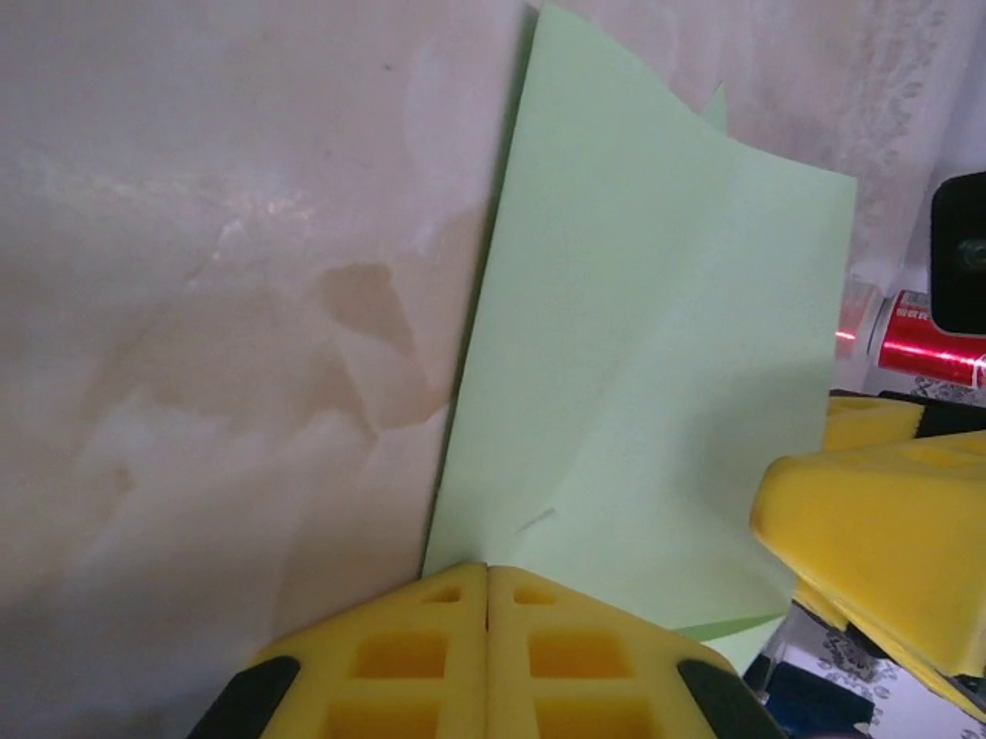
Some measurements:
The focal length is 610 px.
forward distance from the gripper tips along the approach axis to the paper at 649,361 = 1.2 in
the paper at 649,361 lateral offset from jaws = 1.2 in right
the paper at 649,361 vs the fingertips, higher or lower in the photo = higher
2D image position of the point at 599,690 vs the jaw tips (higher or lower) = lower
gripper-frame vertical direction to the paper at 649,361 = up
